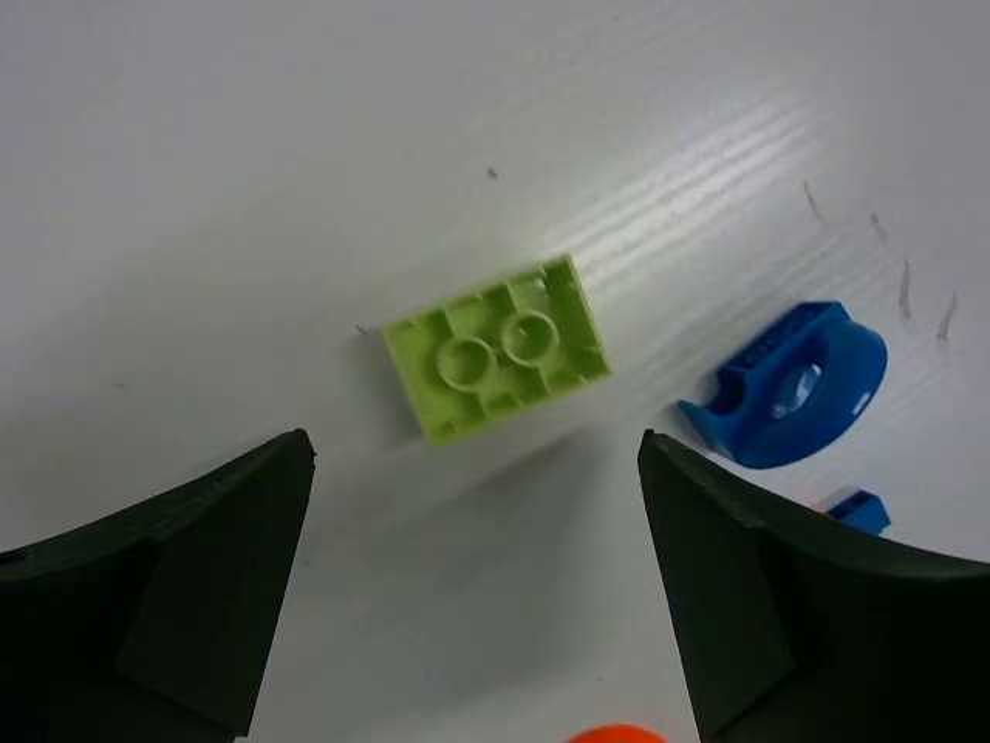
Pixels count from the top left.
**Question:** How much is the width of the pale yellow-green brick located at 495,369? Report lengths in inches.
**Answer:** Probably around 1.2 inches.

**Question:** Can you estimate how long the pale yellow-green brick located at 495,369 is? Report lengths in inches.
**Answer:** close to 1.8 inches

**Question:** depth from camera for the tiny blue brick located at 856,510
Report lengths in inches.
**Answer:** Somewhere near 7.0 inches.

